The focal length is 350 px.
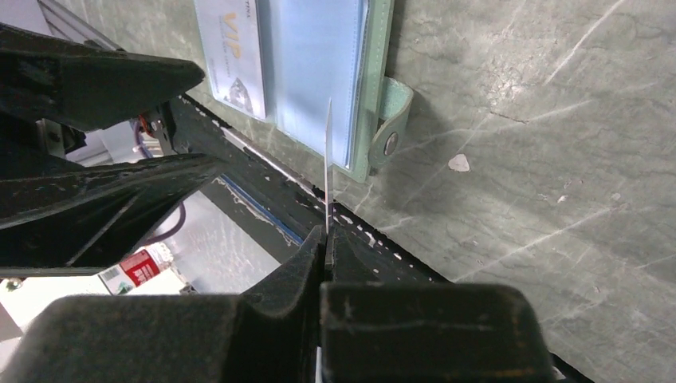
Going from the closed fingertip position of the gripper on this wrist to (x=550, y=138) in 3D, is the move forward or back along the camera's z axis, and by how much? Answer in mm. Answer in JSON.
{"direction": "back", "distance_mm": 21}

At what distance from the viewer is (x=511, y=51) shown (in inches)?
4.87

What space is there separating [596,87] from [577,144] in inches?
0.80

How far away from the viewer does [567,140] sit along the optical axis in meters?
0.124

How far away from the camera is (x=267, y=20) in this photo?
7.35 inches

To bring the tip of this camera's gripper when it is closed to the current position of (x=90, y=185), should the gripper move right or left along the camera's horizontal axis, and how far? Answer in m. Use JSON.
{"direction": "left", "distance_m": 0.091}

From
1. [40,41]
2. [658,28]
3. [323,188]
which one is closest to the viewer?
[658,28]

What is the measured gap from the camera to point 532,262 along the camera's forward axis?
156 mm

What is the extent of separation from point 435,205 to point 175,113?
30.4 centimetres

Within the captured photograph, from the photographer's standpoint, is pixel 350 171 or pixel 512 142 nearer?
pixel 512 142

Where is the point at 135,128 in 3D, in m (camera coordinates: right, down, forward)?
(-0.267, -0.079, 0.437)

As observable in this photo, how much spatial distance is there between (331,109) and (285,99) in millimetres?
39

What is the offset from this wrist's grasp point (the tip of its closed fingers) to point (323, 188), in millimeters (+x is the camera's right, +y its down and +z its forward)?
(-9, -19, 93)

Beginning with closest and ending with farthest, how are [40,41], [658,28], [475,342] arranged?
[475,342], [658,28], [40,41]

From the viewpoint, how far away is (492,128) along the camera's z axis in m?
0.141

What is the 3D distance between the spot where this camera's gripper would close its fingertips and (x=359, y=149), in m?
0.059

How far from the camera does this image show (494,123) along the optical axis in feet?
0.458

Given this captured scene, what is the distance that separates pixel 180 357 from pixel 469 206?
155 mm

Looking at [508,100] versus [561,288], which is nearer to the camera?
[508,100]

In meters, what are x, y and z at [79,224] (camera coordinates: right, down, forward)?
(-0.113, 0.015, 0.146)

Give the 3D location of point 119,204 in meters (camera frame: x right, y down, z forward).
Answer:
(-0.096, 0.006, 0.146)

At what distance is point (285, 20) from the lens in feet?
0.585

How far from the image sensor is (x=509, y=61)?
125 mm

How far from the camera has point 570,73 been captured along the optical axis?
11.4 cm

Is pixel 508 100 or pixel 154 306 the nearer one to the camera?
pixel 154 306

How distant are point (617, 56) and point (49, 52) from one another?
0.210 metres

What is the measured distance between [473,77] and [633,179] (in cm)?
6.6
